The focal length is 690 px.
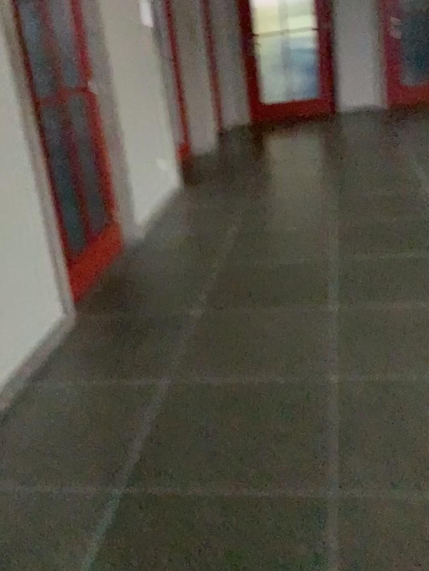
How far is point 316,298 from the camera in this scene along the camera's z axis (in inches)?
138

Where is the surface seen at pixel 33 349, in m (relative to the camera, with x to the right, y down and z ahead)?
(-0.83, 0.29, 3.15)

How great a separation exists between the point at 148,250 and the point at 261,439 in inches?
90.8

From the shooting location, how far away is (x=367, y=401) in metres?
2.59

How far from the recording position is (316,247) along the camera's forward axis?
422 centimetres

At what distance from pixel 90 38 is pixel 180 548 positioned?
3.21m

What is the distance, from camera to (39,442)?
2.57 meters

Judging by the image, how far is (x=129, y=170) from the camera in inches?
185

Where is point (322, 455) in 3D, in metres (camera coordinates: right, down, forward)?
(0.35, 0.56, 2.32)

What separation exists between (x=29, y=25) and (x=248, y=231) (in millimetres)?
1987

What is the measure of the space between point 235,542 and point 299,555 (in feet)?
0.62

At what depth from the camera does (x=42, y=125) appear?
351 cm

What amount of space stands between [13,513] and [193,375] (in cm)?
95

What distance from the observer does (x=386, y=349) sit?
116 inches

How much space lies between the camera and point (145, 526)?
211cm

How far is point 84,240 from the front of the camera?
4.15 metres

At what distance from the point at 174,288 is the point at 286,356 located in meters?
1.07

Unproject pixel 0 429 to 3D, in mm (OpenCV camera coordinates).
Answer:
(-822, 555, 2667)
